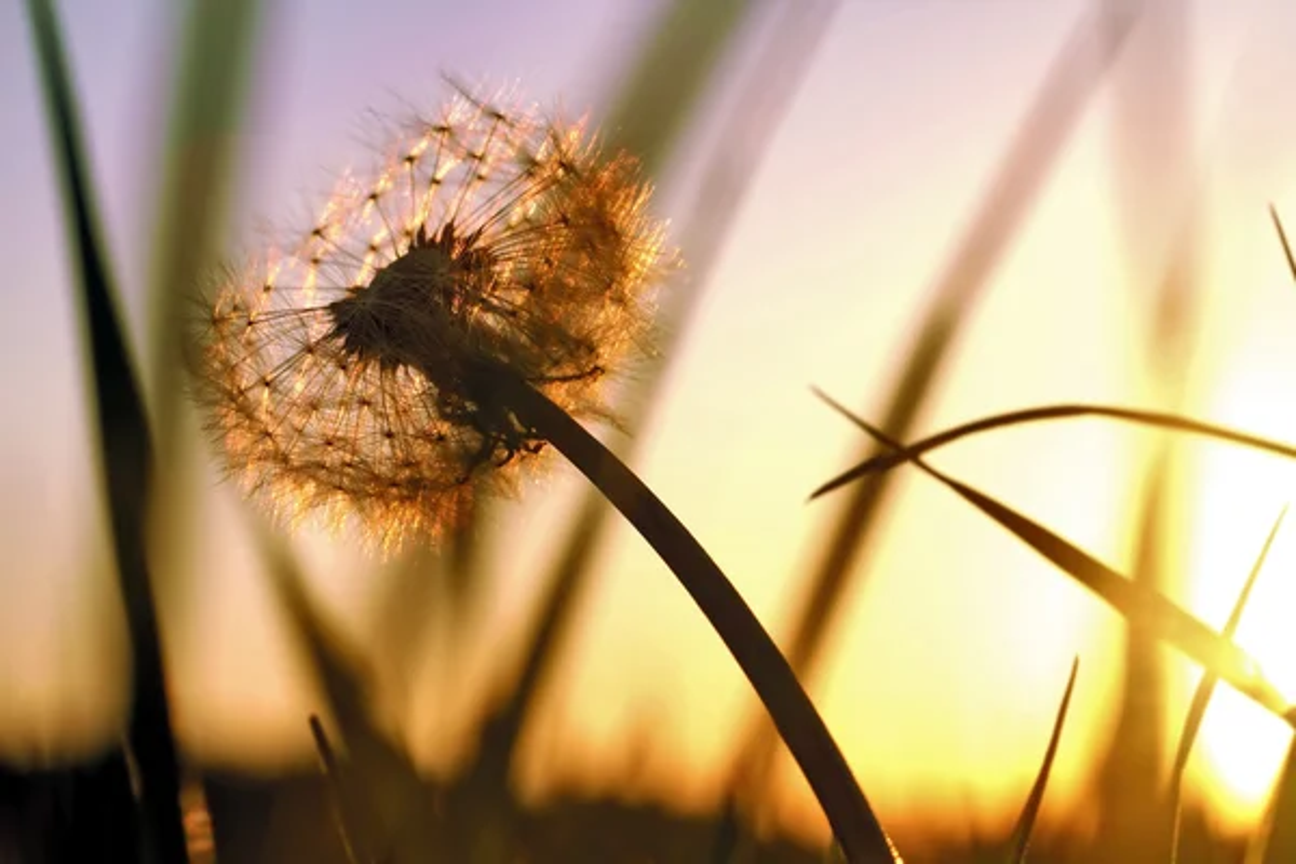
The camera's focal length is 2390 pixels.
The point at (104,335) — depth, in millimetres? ~234 mm.
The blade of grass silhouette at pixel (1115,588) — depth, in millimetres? ~236 mm.
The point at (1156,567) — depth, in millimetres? ~282 mm.
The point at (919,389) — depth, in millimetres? ~305 mm.
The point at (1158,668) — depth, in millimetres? ~306 mm.
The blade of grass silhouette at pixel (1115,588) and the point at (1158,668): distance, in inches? ~2.9 in.
